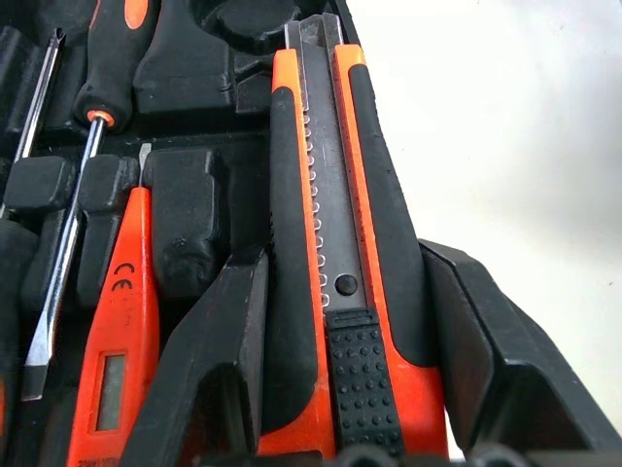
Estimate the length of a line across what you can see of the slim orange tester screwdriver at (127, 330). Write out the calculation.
Physical span ≈ 1.6 cm
Opposite edges: (91, 323), (159, 337)
Span in pixels = √((159 - 91)² + (337 - 323)²) = 69 px
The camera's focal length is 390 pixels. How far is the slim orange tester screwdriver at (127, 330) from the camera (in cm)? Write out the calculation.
Depth = focal length · physical span / span in pixels = 390 · 1.6 / 69 = 9.0 cm
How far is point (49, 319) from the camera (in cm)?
9.9
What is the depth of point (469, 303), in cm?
7.0
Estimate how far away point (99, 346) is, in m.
0.088
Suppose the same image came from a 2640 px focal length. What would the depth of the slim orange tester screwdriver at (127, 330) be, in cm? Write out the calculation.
Depth = focal length · physical span / span in pixels = 2640 · 1.6 / 69 = 61.2 cm
